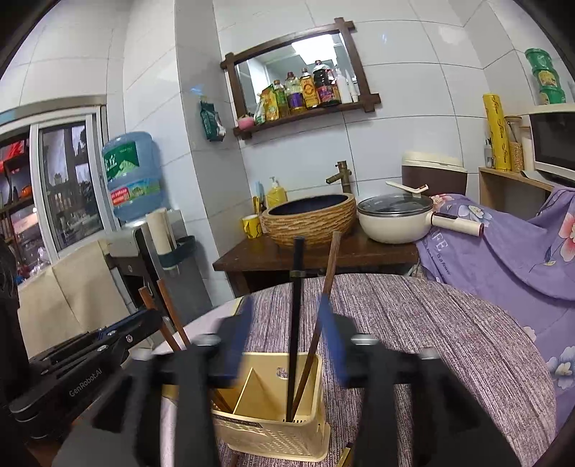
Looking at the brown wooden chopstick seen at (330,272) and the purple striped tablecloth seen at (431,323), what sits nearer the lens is the brown wooden chopstick.
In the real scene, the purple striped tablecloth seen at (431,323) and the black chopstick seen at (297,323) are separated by 13.6 inches, point to point.
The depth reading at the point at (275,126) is 40.8 inches.
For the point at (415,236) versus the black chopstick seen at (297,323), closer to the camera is the black chopstick seen at (297,323).
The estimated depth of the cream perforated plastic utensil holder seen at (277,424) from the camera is 4.5 inches.
